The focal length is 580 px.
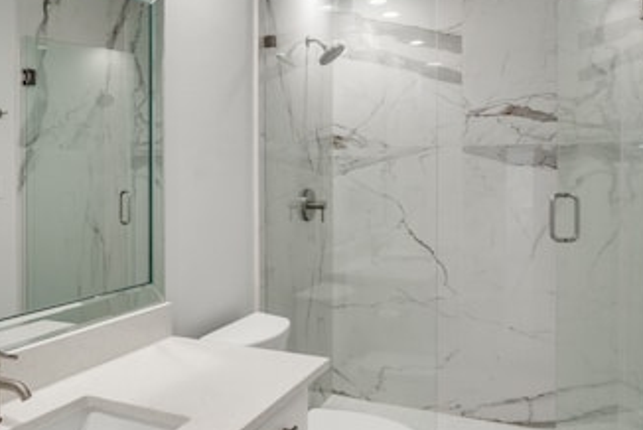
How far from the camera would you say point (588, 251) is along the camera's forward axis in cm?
269

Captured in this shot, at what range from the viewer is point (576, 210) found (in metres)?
2.76

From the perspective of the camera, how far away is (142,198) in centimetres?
175

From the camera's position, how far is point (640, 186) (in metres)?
2.27

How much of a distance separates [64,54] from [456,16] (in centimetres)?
228

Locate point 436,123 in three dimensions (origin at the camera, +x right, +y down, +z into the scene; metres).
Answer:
(0.57, -0.47, 2.99)

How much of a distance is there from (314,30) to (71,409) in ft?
6.57

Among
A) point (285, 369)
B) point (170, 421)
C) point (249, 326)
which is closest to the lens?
point (170, 421)

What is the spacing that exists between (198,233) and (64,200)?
26.4 inches

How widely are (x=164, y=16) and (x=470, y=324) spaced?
87.7 inches

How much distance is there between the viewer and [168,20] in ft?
6.11

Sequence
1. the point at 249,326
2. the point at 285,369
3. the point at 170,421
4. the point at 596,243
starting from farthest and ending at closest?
the point at 596,243
the point at 249,326
the point at 285,369
the point at 170,421

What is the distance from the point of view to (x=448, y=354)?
323cm

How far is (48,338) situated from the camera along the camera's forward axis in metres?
1.38

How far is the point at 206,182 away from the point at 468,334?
5.77 feet

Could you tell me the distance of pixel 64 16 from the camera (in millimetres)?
1417

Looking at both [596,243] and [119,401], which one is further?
[596,243]

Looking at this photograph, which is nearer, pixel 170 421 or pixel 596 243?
pixel 170 421

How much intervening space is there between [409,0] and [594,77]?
84cm

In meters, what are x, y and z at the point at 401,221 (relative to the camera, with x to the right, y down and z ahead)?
(0.36, 0.02, 2.80)

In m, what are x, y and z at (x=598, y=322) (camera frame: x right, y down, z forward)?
(1.15, 0.44, 2.65)

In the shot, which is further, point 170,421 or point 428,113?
point 428,113

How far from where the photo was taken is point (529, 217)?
310 cm
